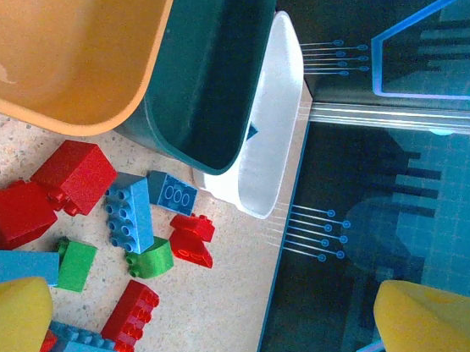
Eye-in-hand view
my fingertips and the blue brick at [172, 194]: how far apart (centimeters)? A rough figure will do. Digits only. 23
Sideways, where's the orange-yellow tub at [53, 50] compared to the fingertips (centimeters)? A rough figure will do. Digits only. Positive means right. -10
Do you need to move left to be aligned with the green brick at [76, 255]? Yes
Report the orange-yellow tub at [53, 50]'s offset above or below the gripper's aim line in the tool frame. In centimeters, please. A rough figure will do. Digits only. Use signs: + is up. 5
